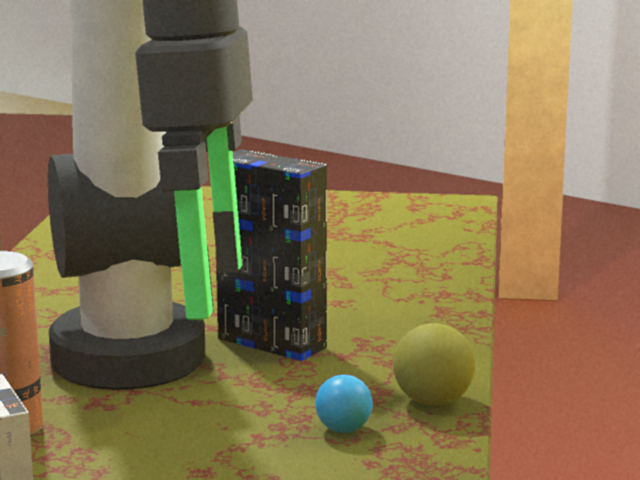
**Which is nearer in depth, point (x=28, y=431) or point (x=114, y=235)? Answer in a sentence.**
That would be point (x=28, y=431).

**quick q: point (x=501, y=258) farther from cam than the ball at (x=434, y=364)?**
Yes

**which of point (x=37, y=216) and point (x=183, y=385) does the camera see from farther away
Answer in a sentence.**
The farther one is point (x=37, y=216).

